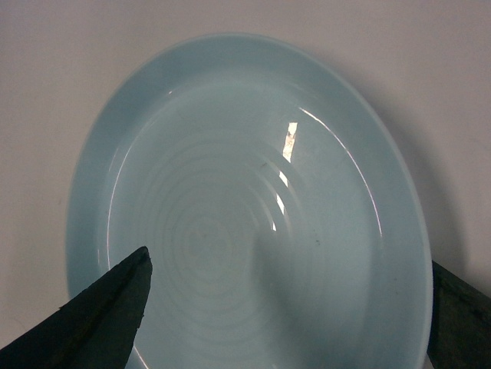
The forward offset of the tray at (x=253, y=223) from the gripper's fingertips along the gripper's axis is 2.4 centimetres.
